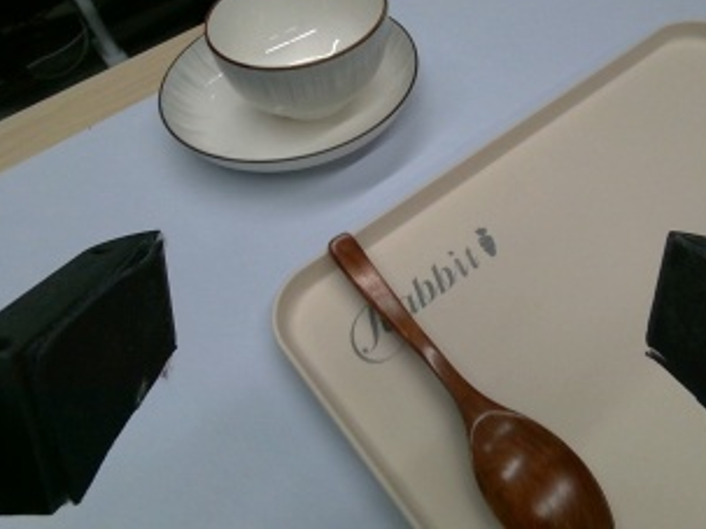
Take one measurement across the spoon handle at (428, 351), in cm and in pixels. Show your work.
Physical span ≈ 11.8 cm
Edge pixels: (331, 240), (481, 413)
Apparent span = √((481 - 331)² + (413 - 240)²) = 229 px
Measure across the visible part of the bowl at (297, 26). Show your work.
Physical span ≈ 11.0 cm
Edge pixels: (208, 44), (385, 44)
Apparent span = 385 - 208 = 177 px
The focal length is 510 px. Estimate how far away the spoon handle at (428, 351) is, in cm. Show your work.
Distance = focal length × physical span / apparent span = 510 × 11.8 / 229 = 26.3 cm
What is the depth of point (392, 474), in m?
0.220
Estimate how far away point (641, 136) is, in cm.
32.0
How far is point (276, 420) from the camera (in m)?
0.241
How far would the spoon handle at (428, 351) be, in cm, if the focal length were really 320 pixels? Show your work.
Distance = focal length × physical span / apparent span = 320 × 11.8 / 229 = 16.5 cm
